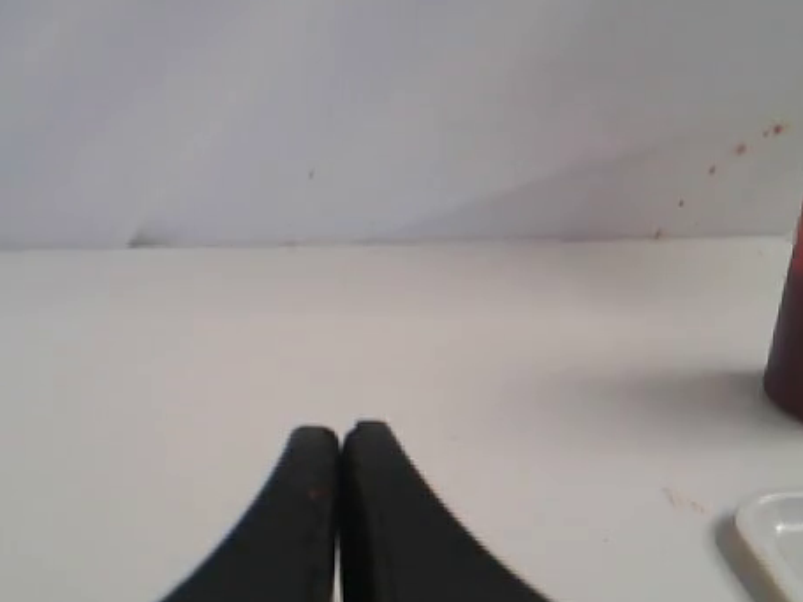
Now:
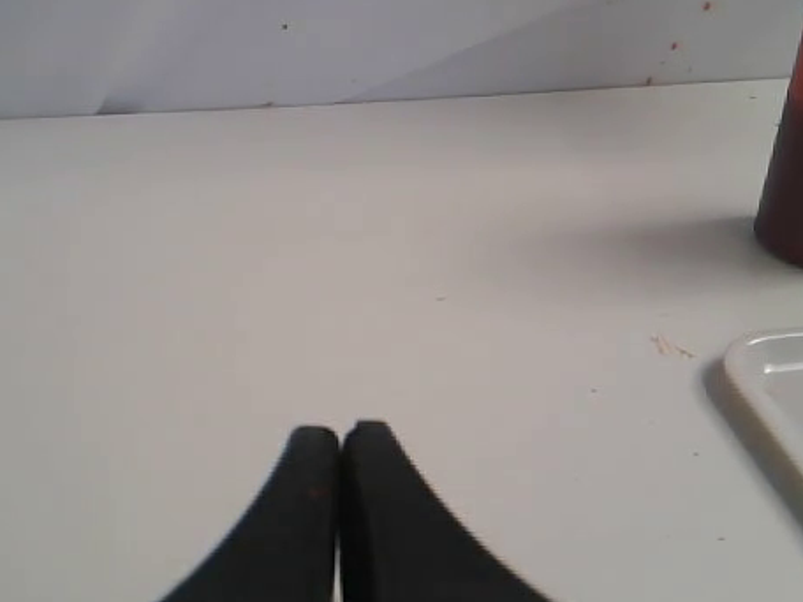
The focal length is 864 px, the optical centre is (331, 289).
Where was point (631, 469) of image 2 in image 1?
out of view
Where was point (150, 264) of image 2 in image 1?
[175, 394]
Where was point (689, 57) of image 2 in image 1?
[696, 214]
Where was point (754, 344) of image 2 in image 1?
[765, 502]
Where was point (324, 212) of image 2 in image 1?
[345, 348]
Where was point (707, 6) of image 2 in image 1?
[712, 169]
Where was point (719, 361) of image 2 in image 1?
[730, 517]
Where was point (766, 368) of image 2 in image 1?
[778, 527]
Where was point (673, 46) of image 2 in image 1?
[680, 203]
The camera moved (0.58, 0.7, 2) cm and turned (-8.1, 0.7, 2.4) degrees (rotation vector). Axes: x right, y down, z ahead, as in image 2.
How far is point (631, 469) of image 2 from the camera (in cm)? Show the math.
In image 1: out of view, so can't triangulate
Depth by eye ≈ 34.8 cm
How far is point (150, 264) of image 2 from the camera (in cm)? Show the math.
In image 1: (175, 394)
Lens distortion: small
Corrected for the turn = (175, 394) rotated by (8.1, -0.7, -2.4) degrees = (167, 278)
Parallax in x = 167 − 150 = 17 px
Pixels from centre = 167 − 331 = -164 px
Depth = (focal length × move right − pixels from centre × move ahead) ÷ parallax = (864 × 0.58 − (-164) × 2) ÷ 17 = (501.12 − (-328)) ÷ 17 = 829.12 ÷ 17 = 48.8 cm
